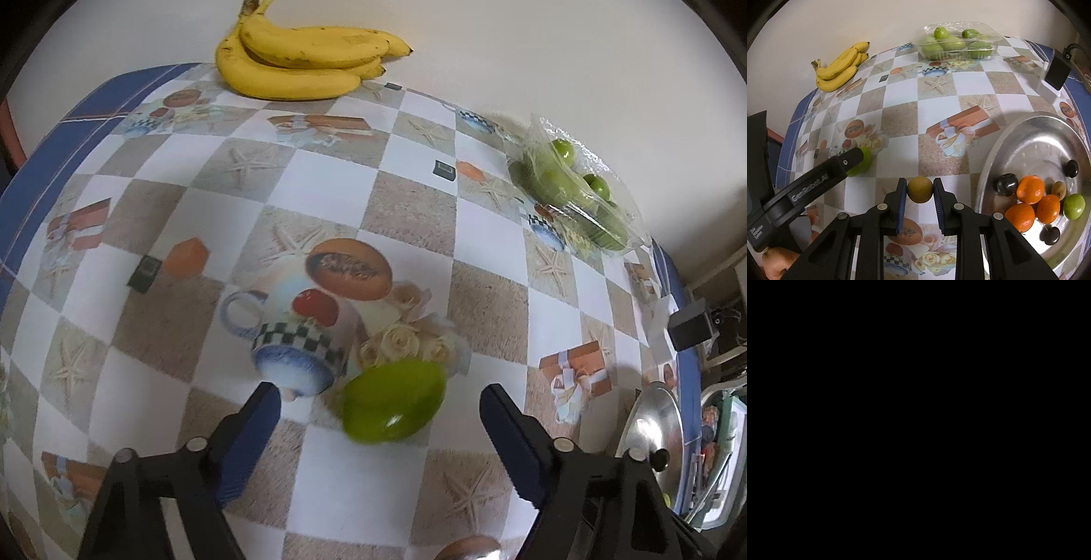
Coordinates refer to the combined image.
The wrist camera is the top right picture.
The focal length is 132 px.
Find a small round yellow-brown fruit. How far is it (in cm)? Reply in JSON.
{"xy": [920, 189], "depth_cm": 11.0}
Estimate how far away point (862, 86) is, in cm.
27.3
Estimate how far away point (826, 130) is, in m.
0.262
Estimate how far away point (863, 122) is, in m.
0.229
